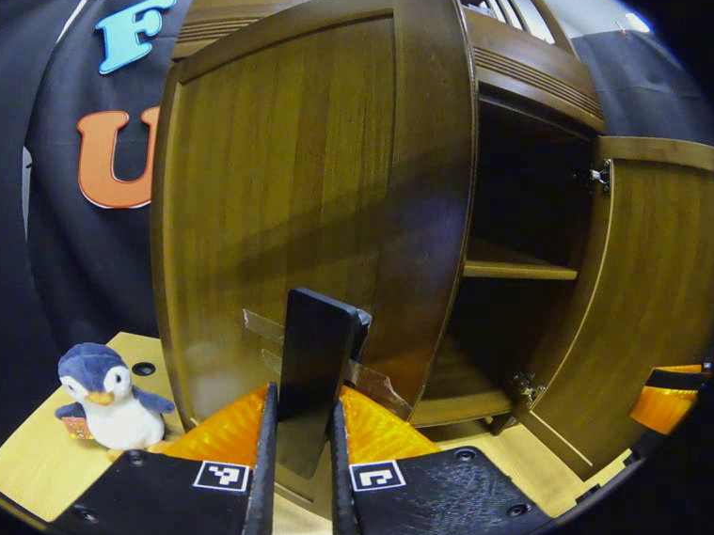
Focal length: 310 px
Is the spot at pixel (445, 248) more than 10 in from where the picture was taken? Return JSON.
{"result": false}
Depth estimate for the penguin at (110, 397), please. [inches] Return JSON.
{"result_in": 9.3}
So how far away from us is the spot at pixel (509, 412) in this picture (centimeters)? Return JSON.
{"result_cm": 43.3}
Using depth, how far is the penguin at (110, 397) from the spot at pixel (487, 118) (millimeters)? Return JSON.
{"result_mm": 621}
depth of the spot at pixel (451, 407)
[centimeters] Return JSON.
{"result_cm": 43.0}
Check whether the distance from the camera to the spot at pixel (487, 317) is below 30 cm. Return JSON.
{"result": false}
